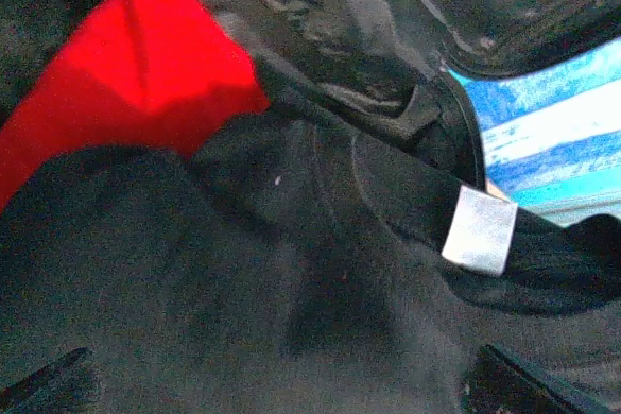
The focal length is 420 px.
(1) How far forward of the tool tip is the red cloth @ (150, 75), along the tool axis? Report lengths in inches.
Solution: 6 inches
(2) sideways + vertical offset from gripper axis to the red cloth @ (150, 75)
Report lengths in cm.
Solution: left by 7 centimeters, up by 5 centimeters
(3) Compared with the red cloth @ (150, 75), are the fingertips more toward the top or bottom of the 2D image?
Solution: bottom
